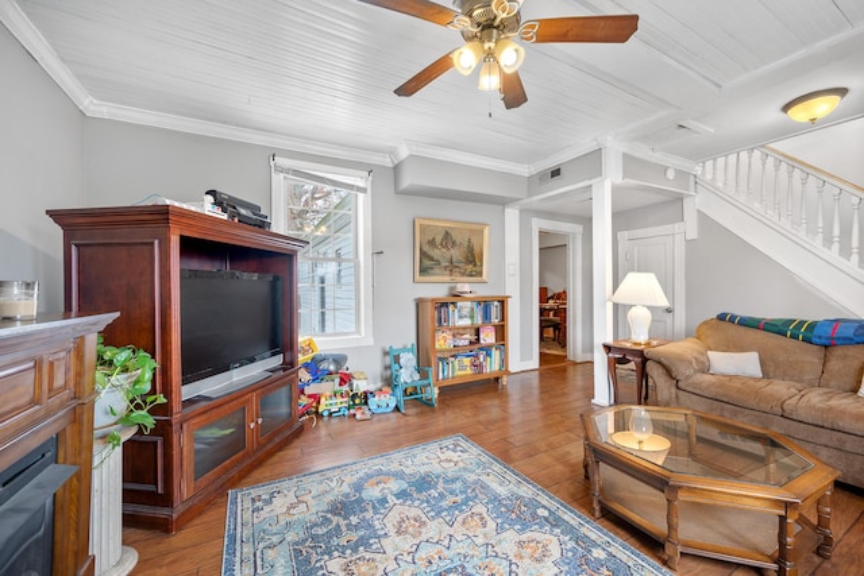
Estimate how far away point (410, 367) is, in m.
3.551
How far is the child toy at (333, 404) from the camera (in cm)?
312.7
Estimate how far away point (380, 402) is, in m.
3.230
